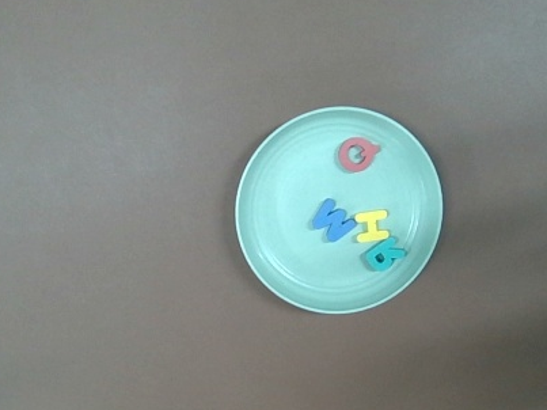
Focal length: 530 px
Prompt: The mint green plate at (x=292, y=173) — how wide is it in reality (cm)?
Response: Around 19.7cm across.

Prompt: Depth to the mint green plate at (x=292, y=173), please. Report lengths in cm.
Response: 51.7cm, roughly.

